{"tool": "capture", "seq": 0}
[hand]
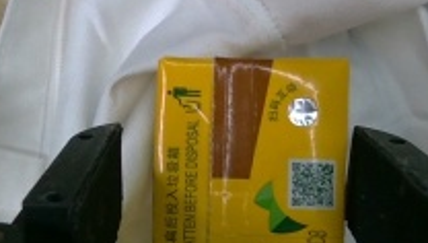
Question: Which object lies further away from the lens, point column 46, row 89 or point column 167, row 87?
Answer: point column 46, row 89

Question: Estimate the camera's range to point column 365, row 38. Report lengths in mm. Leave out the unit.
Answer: 195

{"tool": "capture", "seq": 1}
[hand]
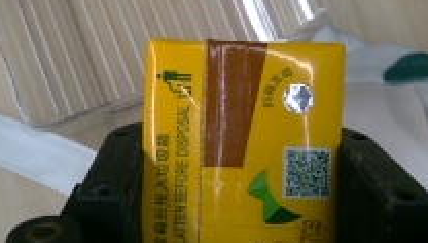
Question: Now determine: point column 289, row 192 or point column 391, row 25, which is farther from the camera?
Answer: point column 391, row 25

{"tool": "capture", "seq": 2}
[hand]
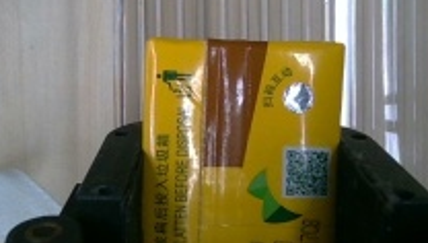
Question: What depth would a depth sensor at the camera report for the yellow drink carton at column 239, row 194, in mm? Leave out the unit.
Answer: 82

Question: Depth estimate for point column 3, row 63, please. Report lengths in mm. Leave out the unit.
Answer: 208

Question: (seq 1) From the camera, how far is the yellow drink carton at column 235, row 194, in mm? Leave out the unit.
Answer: 82

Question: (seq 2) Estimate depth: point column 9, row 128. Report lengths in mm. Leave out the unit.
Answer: 209

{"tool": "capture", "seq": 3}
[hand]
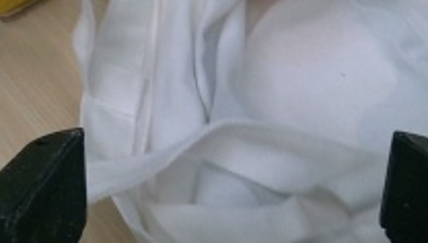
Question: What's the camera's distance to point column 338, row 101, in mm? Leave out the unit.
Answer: 221

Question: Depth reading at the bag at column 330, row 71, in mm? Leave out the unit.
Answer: 229

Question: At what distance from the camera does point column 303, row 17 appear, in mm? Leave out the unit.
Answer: 243

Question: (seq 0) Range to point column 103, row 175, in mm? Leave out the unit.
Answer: 86

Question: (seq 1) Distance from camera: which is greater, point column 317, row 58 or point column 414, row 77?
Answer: point column 414, row 77

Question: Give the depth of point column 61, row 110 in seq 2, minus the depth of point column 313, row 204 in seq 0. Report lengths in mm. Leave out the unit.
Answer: 121

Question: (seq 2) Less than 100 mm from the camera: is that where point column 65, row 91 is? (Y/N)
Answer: N

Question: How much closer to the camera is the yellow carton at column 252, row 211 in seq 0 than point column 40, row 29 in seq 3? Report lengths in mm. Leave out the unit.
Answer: 141

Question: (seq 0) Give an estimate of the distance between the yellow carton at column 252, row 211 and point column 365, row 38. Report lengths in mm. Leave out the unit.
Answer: 126

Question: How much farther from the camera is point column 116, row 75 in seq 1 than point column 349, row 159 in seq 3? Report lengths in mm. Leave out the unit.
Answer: 131

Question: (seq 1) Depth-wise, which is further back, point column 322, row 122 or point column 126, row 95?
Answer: point column 126, row 95

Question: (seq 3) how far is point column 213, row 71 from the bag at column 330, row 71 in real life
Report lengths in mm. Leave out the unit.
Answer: 67

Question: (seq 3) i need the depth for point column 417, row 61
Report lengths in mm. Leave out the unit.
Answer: 234

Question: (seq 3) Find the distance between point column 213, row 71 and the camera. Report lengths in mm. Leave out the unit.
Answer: 197

